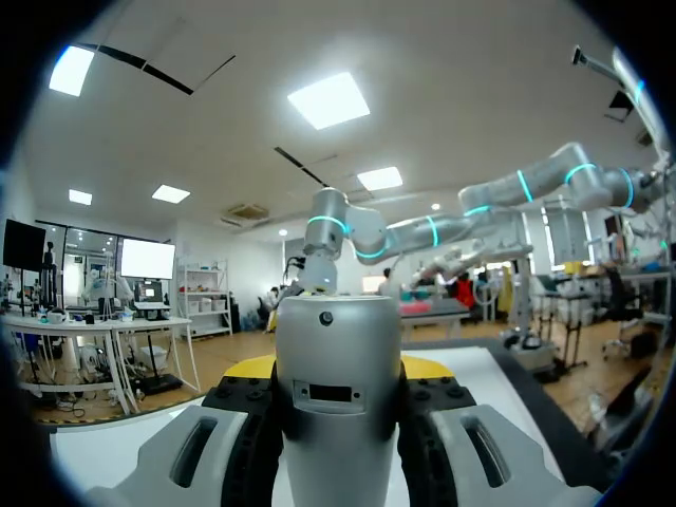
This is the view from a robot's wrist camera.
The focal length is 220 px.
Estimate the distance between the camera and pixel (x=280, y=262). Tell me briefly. 633.8 cm or so.
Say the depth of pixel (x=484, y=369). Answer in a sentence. The camera is 41.6 cm from pixel (x=484, y=369).
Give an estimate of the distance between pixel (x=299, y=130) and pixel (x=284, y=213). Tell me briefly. Roughly 267.4 cm in a straight line.
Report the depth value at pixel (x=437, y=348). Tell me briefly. 65.9 cm, roughly.
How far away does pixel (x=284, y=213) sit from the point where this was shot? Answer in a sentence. Its depth is about 462.8 cm.
